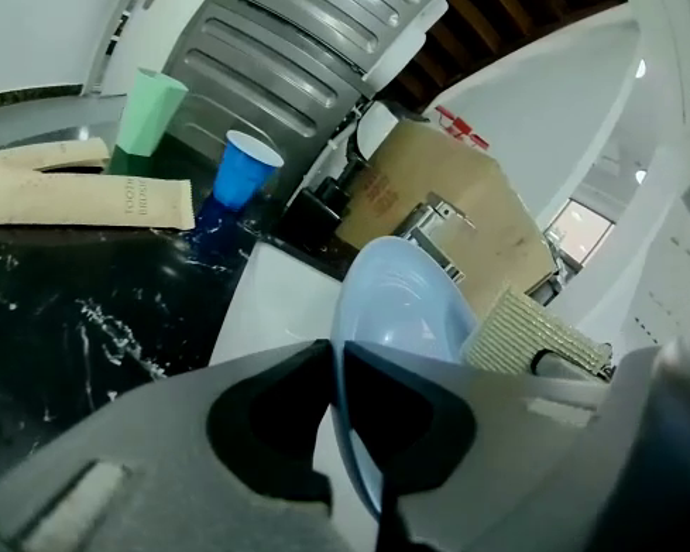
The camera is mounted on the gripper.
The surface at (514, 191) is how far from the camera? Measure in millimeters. The estimated depth of the surface at (514, 191) from the camera is 346 mm.
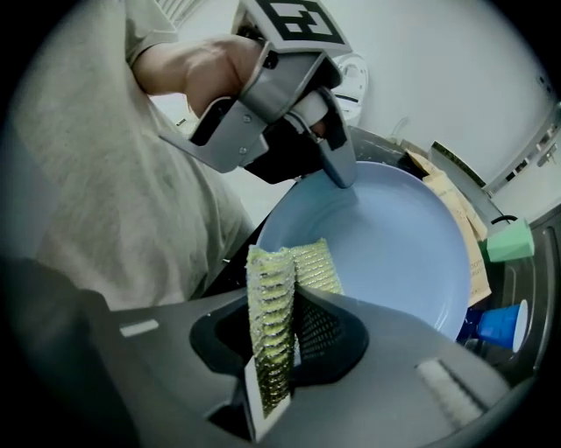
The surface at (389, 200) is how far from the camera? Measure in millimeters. The estimated depth of the surface at (389, 200) from the camera is 142 mm.
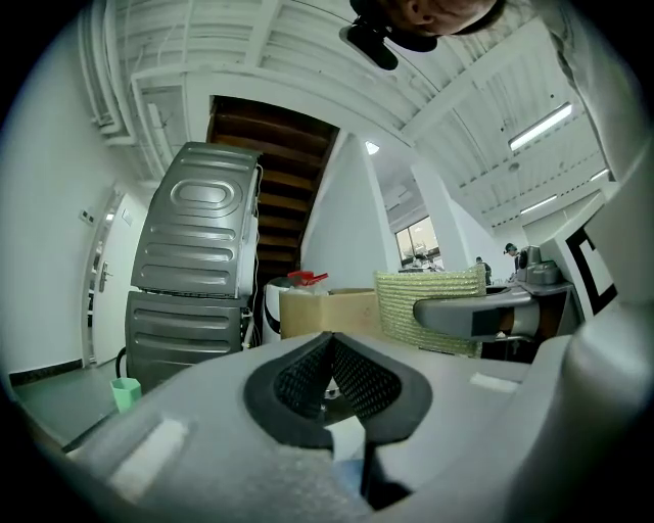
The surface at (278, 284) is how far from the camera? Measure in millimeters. The estimated depth of the surface at (278, 284) from the camera is 1291 mm.
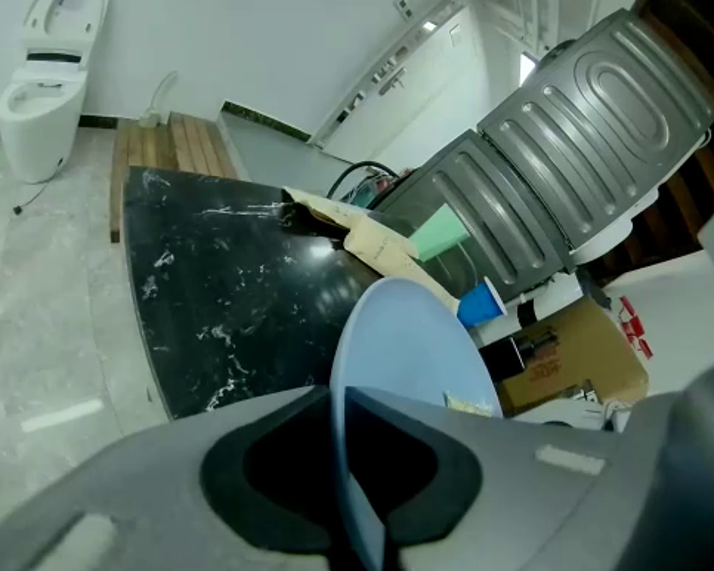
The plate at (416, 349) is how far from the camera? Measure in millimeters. The estimated depth of the plate at (416, 349) from the camera is 177 mm.
